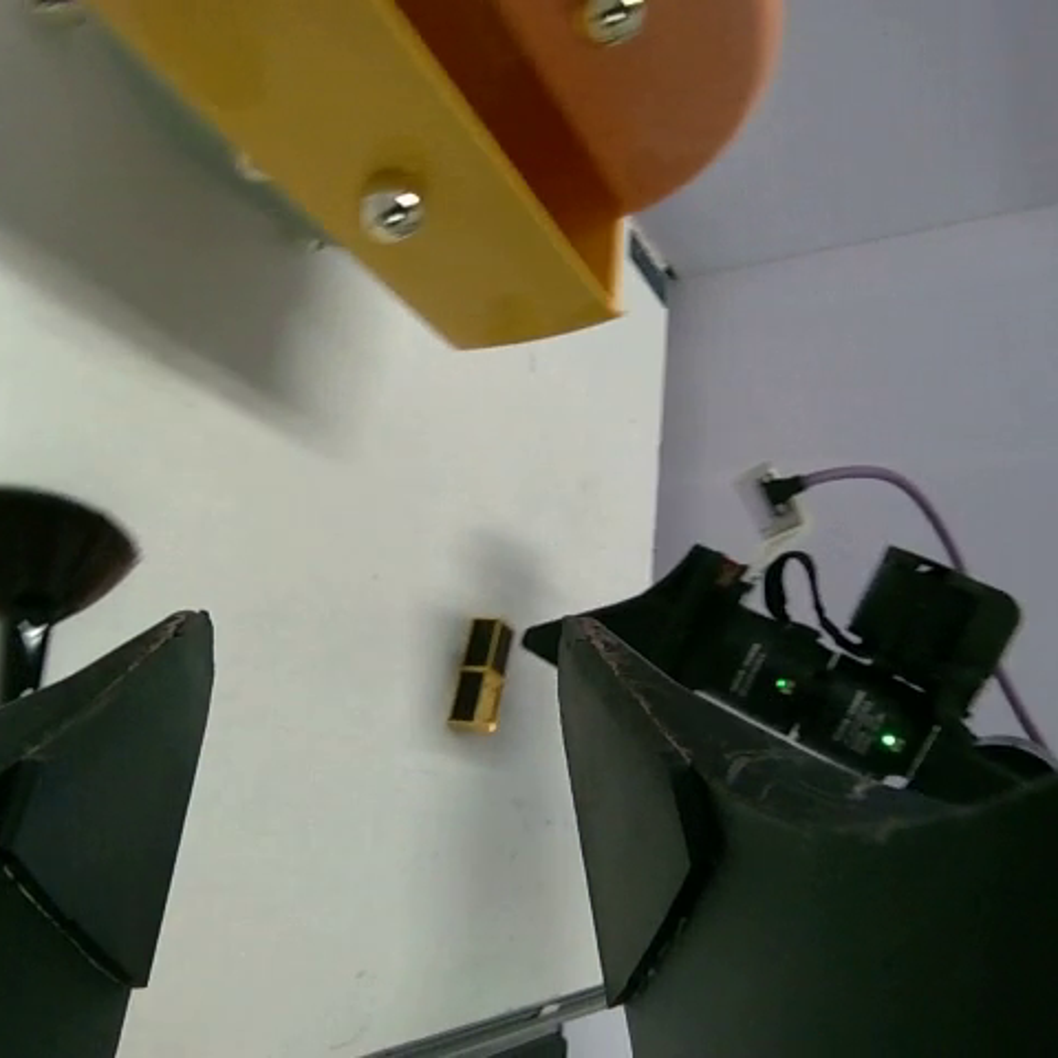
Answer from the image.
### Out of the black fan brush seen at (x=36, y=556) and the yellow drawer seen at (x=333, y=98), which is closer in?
The yellow drawer

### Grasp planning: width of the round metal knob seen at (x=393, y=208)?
0.02 m

